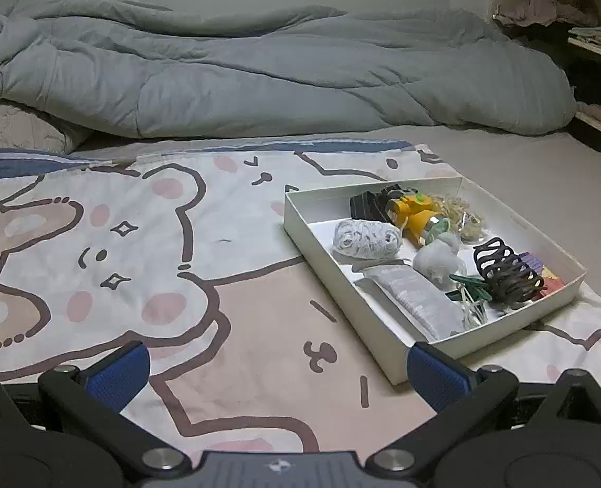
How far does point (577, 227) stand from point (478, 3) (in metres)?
1.26

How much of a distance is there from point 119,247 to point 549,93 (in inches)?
52.07

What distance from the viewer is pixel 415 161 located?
0.70 m

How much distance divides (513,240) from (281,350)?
392 millimetres

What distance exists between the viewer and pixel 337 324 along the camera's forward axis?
37.3 cm

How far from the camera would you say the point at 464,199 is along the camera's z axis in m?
0.60

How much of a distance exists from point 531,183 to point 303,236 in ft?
1.99

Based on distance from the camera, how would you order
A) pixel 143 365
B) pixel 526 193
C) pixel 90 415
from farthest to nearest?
pixel 526 193
pixel 143 365
pixel 90 415

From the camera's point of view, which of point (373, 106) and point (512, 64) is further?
point (512, 64)

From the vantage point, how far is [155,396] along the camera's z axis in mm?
278

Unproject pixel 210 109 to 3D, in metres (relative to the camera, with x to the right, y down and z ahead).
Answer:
(-0.177, -0.269, 0.738)

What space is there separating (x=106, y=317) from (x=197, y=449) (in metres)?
0.17

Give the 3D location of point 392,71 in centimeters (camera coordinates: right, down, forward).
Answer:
(23.0, -42.6, 88.3)

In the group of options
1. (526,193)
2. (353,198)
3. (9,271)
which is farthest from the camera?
(526,193)

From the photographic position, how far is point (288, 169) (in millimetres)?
610

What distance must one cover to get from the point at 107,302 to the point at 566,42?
5.403 ft

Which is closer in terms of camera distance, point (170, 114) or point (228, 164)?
point (228, 164)

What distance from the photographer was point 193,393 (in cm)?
28.7

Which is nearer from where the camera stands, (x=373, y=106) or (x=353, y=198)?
(x=353, y=198)

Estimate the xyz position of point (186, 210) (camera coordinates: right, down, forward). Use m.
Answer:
(-0.152, -0.045, 0.508)

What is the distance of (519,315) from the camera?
1.132ft

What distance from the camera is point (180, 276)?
407 mm

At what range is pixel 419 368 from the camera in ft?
0.42
